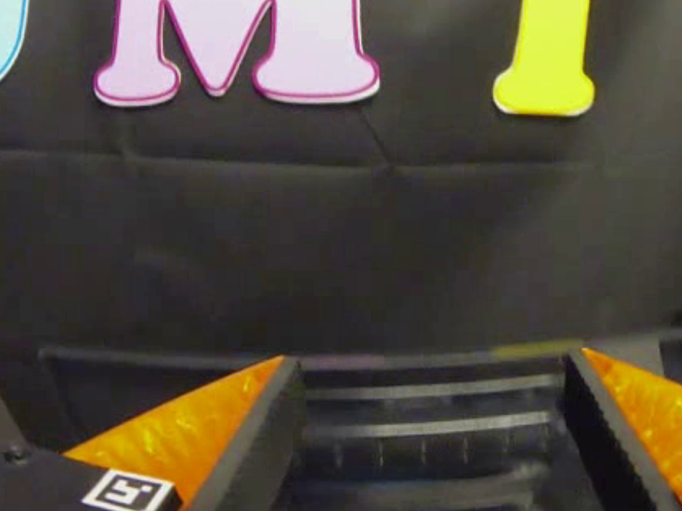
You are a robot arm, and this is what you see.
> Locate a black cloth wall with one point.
<293, 225>
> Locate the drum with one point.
no drum in this image
